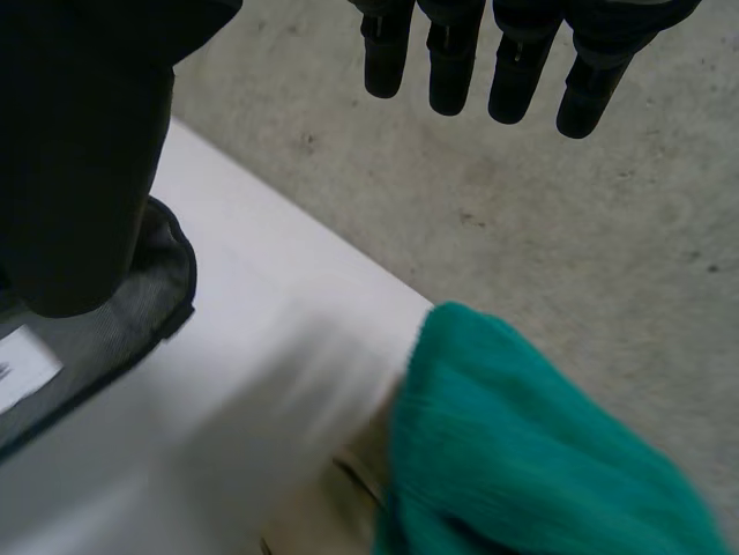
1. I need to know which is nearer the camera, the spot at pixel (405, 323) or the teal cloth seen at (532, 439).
The teal cloth seen at (532, 439).
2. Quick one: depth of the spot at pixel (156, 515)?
7.5in.
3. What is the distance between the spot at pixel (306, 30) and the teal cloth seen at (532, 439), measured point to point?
18.6in.
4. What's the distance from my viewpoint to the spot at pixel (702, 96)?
16.4in.
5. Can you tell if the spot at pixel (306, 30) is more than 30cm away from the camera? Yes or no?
Yes.
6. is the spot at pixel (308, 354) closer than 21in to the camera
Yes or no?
Yes.
